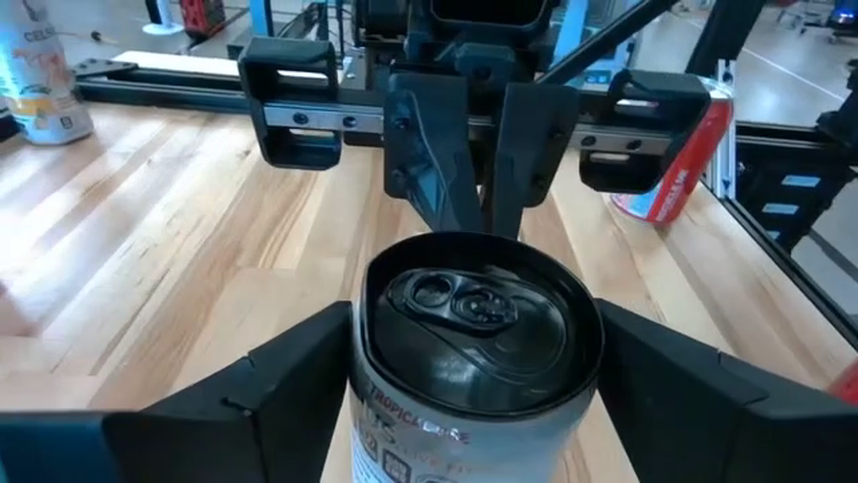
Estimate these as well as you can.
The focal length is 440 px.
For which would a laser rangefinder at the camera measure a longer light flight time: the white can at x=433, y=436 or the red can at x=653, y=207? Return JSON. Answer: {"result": "the red can"}
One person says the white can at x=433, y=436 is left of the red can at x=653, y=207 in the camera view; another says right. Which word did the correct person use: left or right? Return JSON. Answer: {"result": "left"}
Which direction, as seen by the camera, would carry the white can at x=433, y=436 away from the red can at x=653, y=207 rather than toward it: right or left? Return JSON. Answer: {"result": "left"}
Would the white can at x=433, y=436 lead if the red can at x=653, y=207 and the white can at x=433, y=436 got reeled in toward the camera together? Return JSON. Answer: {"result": "yes"}
